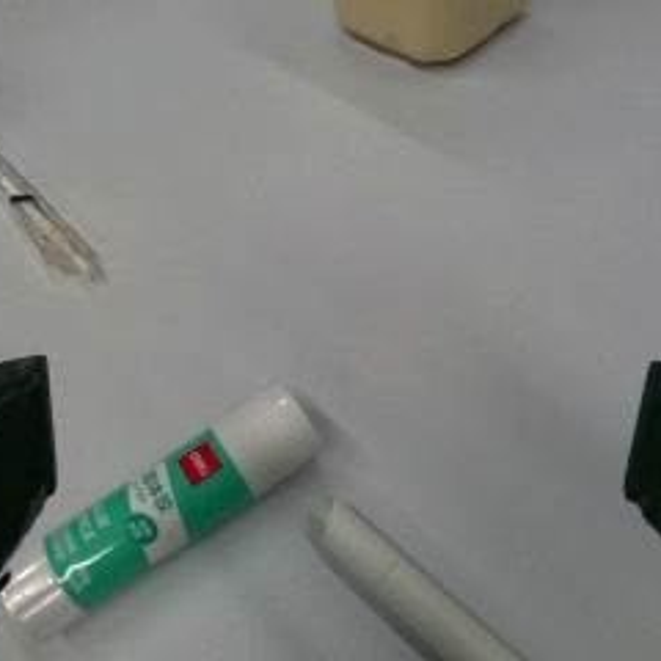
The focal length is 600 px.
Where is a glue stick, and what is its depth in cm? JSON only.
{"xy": [163, 508], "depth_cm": 16.7}
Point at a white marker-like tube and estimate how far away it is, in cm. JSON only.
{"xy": [395, 585], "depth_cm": 16.3}
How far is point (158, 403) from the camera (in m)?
0.213
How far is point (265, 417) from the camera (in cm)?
17.8
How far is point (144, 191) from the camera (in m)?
0.277
